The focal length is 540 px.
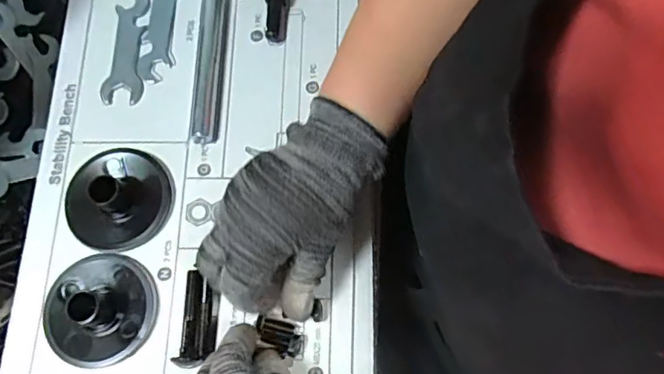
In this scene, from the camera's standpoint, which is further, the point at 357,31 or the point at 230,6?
the point at 230,6

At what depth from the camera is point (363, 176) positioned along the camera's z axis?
0.305 meters

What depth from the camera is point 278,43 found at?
15.93 inches

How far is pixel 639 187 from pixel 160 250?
11.41 inches

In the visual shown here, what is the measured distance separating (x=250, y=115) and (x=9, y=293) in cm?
22.6

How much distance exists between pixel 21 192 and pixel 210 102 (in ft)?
0.527

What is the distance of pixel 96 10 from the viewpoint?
42.0 cm

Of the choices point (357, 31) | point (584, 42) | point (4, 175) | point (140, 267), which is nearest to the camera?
point (584, 42)

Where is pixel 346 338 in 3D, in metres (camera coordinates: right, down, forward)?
(0.009, 0.096, 0.342)

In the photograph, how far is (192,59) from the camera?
411mm

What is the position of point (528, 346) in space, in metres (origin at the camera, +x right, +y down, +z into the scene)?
(0.080, 0.065, 0.219)

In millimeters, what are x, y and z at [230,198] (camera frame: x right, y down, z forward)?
(-57, 6, 307)

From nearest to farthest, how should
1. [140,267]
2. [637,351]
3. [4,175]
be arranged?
[637,351] → [140,267] → [4,175]

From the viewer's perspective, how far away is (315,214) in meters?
0.295

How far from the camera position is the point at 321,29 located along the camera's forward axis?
1.341 feet

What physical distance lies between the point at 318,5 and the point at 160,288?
236 mm

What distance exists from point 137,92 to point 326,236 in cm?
19.9

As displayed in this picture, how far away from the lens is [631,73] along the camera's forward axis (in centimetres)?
18.6

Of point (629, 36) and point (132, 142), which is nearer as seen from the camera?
point (629, 36)

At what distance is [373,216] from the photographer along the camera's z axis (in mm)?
364

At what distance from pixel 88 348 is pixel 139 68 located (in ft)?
0.659

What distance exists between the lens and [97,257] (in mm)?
367

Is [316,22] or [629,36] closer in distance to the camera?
[629,36]
